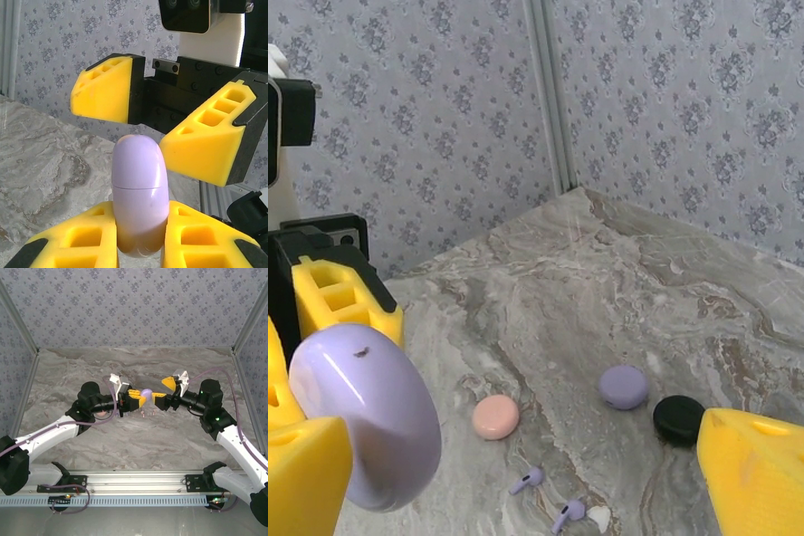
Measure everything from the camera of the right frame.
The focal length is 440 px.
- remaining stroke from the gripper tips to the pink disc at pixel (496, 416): 26.7 centimeters
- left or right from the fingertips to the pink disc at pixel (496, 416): left
